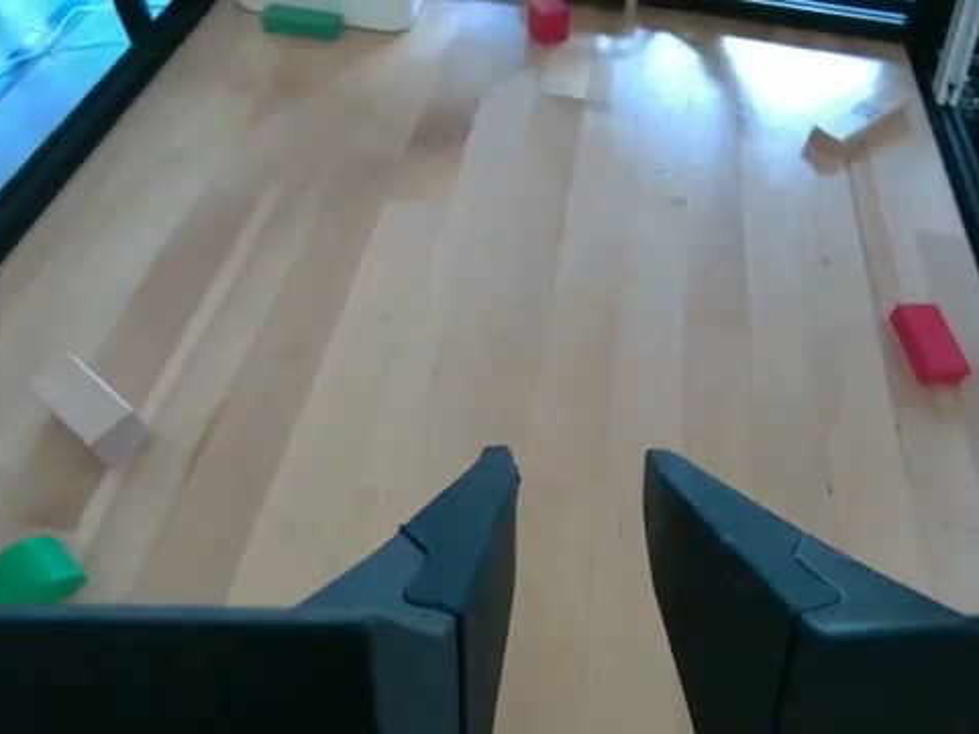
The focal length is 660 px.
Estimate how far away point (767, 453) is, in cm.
41.3
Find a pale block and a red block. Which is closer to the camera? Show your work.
Pale block: pixel (84, 400), depth ~ 36.8 cm
Red block: pixel (931, 347), depth ~ 45.7 cm
Comparison: 36.8 < 45.7
Answer: pale block
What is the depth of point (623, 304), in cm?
47.4
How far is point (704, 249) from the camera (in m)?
0.51
